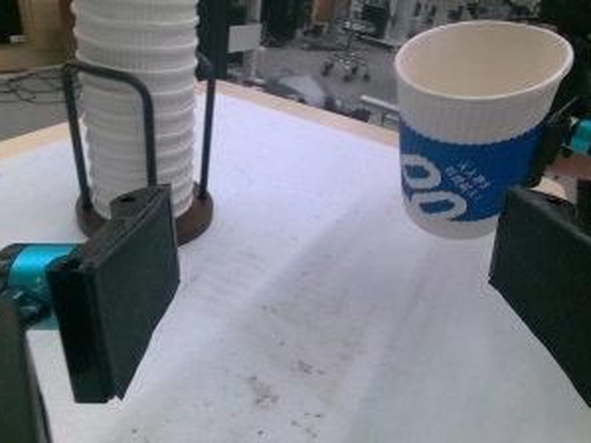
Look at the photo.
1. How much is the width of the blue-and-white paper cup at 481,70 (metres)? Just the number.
0.066
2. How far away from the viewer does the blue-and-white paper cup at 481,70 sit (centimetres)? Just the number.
21.2
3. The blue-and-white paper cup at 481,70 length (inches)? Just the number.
4.1
